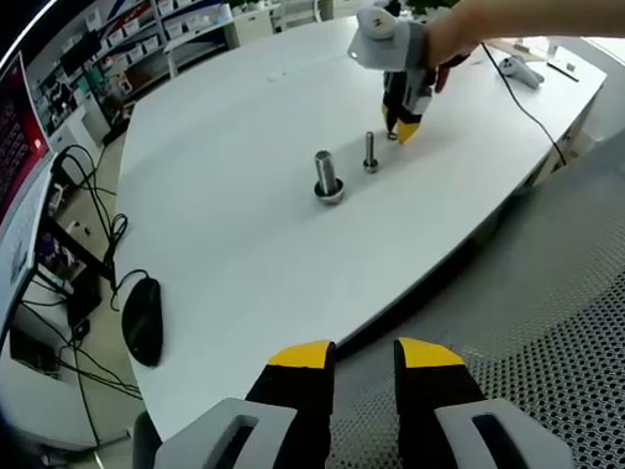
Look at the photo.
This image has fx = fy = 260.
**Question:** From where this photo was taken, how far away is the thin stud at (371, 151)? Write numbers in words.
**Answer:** Three hundred sixteen millimetres

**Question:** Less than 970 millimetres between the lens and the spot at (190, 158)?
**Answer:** Yes

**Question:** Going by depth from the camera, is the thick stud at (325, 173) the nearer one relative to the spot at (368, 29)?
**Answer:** No

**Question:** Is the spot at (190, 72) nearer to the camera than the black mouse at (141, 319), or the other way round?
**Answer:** The black mouse at (141, 319)

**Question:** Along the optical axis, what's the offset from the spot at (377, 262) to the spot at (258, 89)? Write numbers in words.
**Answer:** Three hundred millimetres

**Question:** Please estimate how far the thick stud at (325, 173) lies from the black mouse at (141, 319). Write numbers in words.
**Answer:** Two hundred eighty-four millimetres

